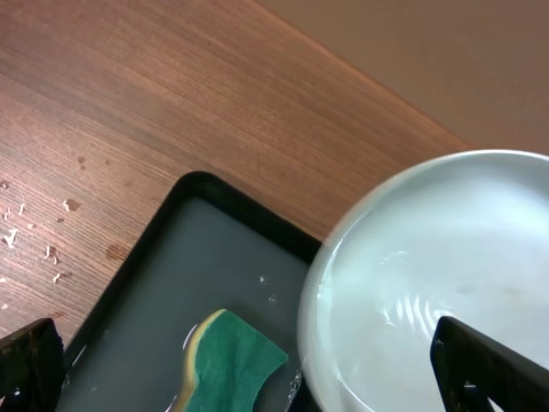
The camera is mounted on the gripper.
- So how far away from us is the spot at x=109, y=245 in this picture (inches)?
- 11.9 inches
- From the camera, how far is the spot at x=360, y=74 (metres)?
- 0.490 metres
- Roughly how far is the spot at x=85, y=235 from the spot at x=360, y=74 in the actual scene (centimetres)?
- 38.4 centimetres
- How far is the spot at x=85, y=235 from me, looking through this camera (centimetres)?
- 29.8 centimetres
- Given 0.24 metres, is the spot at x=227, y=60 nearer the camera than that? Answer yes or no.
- no
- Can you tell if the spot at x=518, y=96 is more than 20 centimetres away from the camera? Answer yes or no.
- yes
